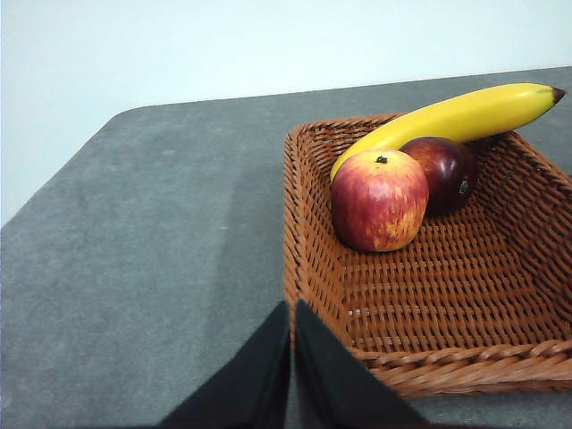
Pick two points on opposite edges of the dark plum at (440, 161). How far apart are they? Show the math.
Real size ~ 5.6 cm
Edges: (429, 137), (459, 199)
Size in the image = sqrt((459 - 429)**2 + (199 - 137)**2) = 69 px
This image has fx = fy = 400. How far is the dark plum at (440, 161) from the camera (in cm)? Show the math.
Depth = focal length * real size / size in the image = 400 * 5.6 / 69 = 32.5 cm
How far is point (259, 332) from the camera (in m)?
0.100
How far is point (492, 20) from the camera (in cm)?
65.6
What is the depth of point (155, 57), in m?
0.657
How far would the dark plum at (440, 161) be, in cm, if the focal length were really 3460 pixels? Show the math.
Depth = focal length * real size / size in the image = 3460 * 5.6 / 69 = 280.8 cm
